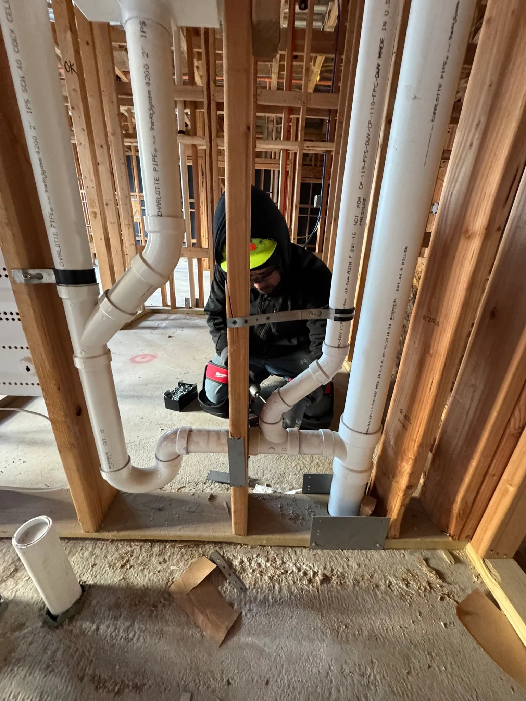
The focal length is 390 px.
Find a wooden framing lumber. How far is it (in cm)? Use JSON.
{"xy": [194, 166], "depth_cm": 236.6}
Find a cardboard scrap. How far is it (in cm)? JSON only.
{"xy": [203, 601], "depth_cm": 68.2}
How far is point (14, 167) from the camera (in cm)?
55.7
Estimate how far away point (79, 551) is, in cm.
76.0
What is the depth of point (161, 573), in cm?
72.7
